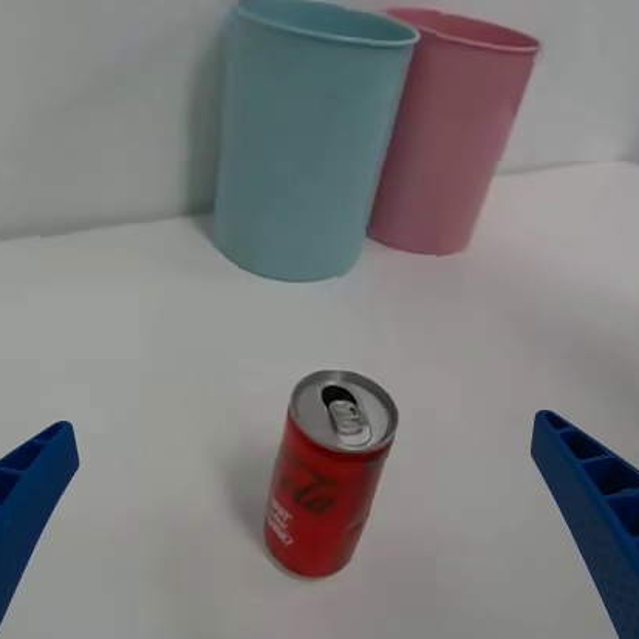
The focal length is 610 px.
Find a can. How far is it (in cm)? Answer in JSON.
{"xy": [331, 457], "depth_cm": 27.2}
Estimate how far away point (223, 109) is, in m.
0.537
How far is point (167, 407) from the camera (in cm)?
40.7
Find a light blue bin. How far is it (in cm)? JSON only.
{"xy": [308, 116], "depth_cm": 48.3}
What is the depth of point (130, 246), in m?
0.572
